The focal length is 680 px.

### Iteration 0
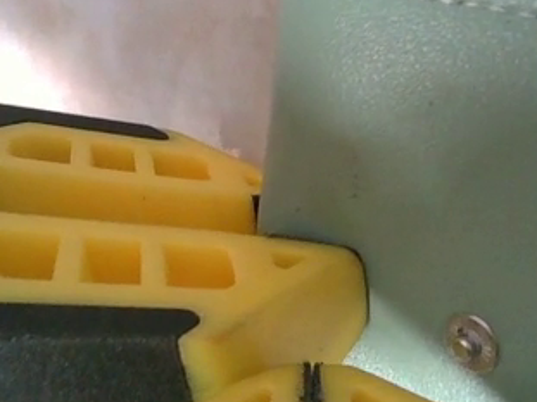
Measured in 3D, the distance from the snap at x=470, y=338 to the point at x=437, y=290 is 0.8 cm.
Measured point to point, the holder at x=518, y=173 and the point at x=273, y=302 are 3.6 cm apart.
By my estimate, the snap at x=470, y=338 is 9.5 cm from the camera.
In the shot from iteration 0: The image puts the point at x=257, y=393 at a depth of 8.3 cm.

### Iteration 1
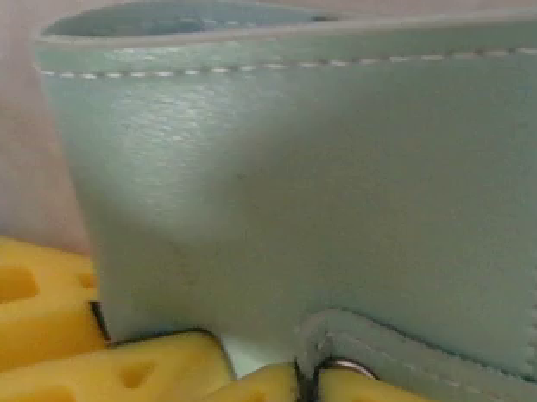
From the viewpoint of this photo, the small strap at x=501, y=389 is 8.5 cm away.
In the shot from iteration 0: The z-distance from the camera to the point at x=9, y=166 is 11.0 cm.
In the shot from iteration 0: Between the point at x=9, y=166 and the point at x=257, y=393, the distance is 5.6 cm.
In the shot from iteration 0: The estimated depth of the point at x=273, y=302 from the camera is 9.1 cm.
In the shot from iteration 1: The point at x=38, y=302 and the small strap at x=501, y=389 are 6.8 cm apart.
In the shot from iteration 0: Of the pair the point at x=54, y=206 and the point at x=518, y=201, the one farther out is the point at x=54, y=206.
